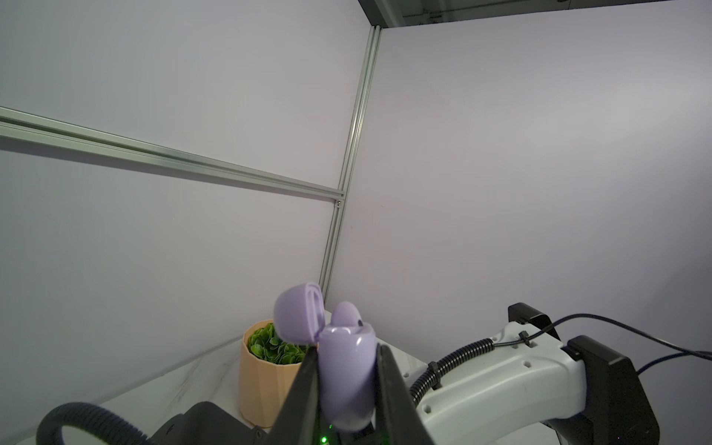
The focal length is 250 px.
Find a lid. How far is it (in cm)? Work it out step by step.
Location: (299, 312)
Edges: (273, 316), (324, 312)
Span in pixels = sqrt((324 - 273)^2 + (316 - 312)^2) = 51 px
Physical span: about 1.9 cm
Depth = focal length * physical span / span in pixels = 250 * 1.9 / 51 = 9.3 cm
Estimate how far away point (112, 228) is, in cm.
38.8
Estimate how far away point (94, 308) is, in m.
0.39
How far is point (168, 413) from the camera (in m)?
0.41
